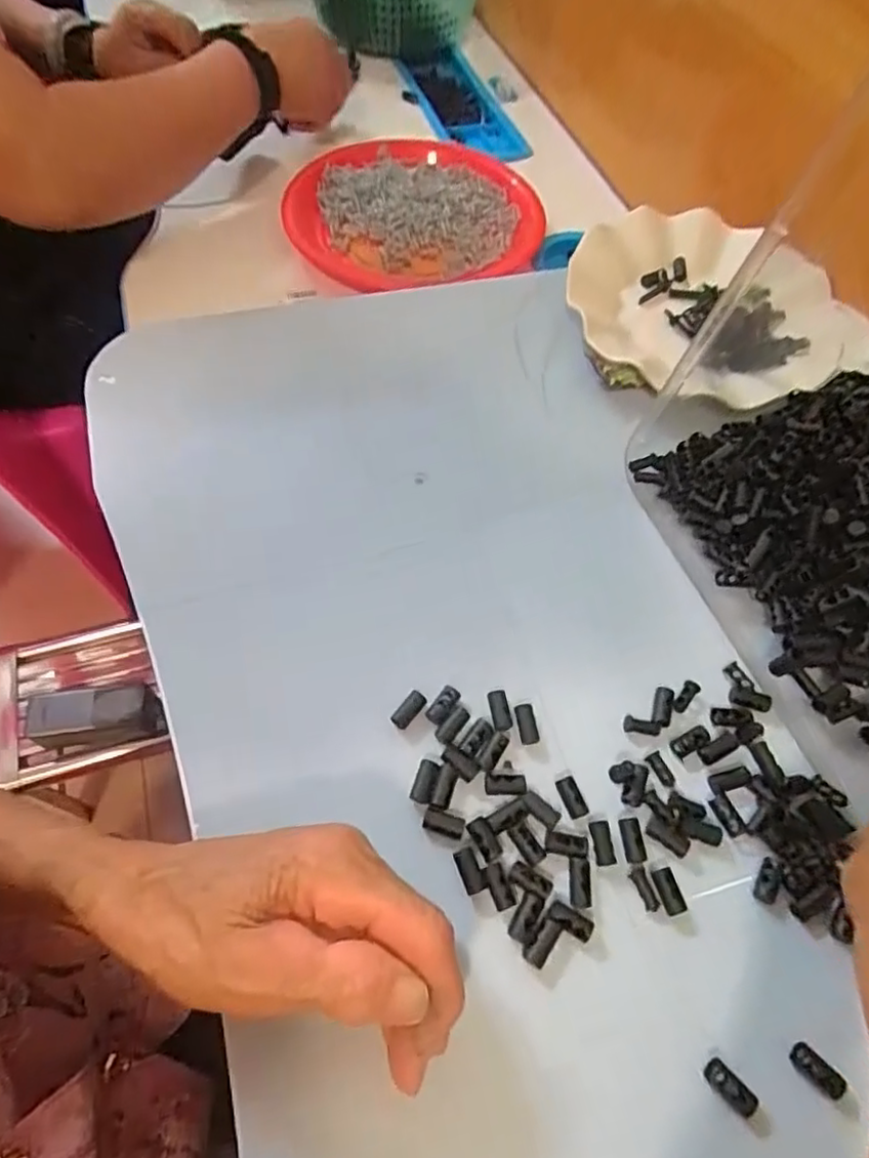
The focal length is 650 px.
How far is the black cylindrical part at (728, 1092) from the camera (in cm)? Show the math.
Endpoints: (706, 1064), (755, 1113)
Real size ~ 2.6 cm
Apparent size = sqrt((755 - 706)**2 + (1113 - 1064)**2) = 69 px
Distance = focal length * real size / apparent size = 650 * 2.6 / 69 = 24.5 cm
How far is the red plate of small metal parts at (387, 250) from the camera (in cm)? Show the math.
Endpoints: (284, 232), (540, 199)
Real size ~ 23.6 cm
Apparent size = sqrt((540 - 284)**2 + (232 - 199)**2) = 258 px
Distance = focal length * real size / apparent size = 650 * 23.6 / 258 = 59.5 cm
